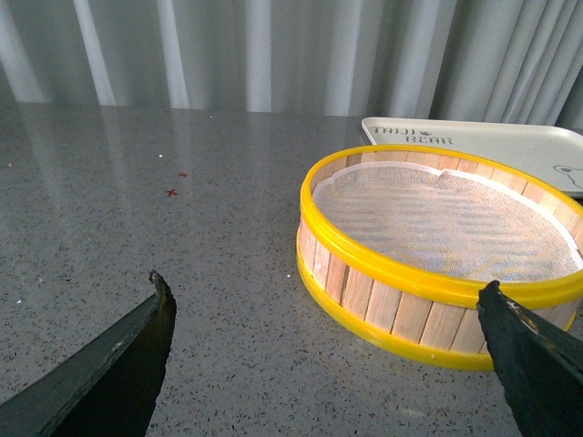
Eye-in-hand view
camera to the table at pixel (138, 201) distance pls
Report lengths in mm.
392 millimetres
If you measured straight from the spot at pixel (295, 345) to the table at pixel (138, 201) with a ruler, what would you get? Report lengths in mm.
250 millimetres
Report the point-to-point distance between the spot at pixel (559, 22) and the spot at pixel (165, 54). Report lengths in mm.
675 millimetres
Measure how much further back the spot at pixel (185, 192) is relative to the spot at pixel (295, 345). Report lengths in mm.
172 millimetres
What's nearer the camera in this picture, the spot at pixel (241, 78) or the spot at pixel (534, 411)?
the spot at pixel (534, 411)
